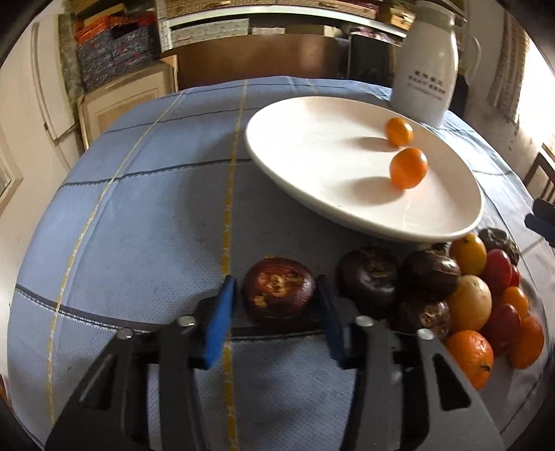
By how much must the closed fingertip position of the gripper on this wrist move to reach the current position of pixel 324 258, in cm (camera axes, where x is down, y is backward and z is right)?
(-1.5, -0.9, 3.4)

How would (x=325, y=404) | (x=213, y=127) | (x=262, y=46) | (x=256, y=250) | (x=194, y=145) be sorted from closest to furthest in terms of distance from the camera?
(x=325, y=404) < (x=256, y=250) < (x=194, y=145) < (x=213, y=127) < (x=262, y=46)

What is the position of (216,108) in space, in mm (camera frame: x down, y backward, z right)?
(-208, -321, -100)

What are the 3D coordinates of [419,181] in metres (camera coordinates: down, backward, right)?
(-0.043, -0.160, 0.133)

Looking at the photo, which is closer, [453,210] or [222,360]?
[222,360]

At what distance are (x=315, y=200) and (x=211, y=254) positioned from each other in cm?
7.8

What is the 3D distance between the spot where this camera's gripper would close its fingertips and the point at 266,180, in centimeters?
9.8

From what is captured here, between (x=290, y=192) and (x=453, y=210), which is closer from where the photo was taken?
(x=290, y=192)

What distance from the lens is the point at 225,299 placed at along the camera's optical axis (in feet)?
0.321

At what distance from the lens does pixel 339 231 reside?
0.152 m

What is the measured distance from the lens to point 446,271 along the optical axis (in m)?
0.091

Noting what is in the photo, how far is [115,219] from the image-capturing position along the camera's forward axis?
0.530 feet

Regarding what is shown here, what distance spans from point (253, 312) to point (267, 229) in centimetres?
6.6

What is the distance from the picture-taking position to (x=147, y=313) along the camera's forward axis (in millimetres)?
112

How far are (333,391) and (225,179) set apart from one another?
0.608ft

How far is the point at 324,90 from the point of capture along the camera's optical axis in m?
0.398

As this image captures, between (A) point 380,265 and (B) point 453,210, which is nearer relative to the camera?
(A) point 380,265

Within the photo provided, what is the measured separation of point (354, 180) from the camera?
7.05 inches

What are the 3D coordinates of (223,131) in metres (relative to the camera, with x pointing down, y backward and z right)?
(-0.129, -0.258, -0.068)

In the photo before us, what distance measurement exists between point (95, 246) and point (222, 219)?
0.407ft

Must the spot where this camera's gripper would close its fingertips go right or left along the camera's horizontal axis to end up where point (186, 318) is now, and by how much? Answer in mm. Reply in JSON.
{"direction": "left", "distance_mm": 36}

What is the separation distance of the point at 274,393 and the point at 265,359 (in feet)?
0.066

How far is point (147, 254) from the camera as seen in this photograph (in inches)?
5.50

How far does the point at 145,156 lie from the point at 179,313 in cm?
21.3

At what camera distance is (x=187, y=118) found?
30.1 cm

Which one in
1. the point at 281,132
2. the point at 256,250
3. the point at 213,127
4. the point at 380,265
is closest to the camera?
the point at 380,265

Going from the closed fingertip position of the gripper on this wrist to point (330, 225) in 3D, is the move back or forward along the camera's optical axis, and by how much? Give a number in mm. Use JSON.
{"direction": "forward", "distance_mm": 26}
